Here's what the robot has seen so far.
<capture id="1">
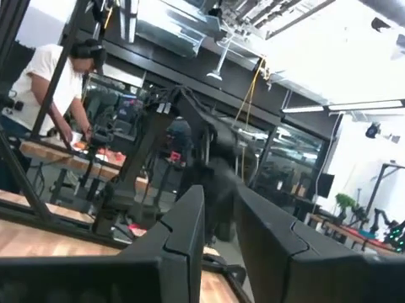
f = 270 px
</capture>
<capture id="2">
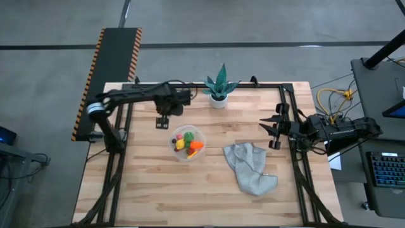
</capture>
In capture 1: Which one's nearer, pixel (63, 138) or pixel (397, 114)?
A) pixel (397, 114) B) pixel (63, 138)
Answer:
B
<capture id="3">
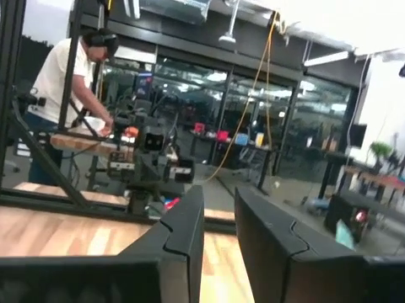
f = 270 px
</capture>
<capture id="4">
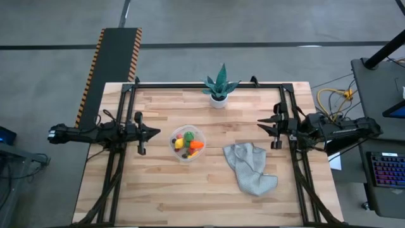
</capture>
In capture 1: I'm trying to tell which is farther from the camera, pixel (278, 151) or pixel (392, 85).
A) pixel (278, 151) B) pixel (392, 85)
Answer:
A
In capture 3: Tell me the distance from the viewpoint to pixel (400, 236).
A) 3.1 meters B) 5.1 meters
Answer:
A
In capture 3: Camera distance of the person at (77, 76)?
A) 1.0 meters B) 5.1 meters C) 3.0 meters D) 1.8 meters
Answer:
D
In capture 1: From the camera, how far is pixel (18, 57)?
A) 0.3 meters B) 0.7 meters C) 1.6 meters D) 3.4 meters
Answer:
D
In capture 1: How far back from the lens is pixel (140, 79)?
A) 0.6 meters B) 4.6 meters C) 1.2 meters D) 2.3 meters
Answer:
B
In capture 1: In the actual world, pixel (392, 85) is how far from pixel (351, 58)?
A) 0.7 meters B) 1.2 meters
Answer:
A
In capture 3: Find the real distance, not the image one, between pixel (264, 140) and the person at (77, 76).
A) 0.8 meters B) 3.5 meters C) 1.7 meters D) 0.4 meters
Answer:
B
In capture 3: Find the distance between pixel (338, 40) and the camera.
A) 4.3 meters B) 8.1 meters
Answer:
A
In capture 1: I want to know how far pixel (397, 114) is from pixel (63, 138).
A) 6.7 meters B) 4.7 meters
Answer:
B
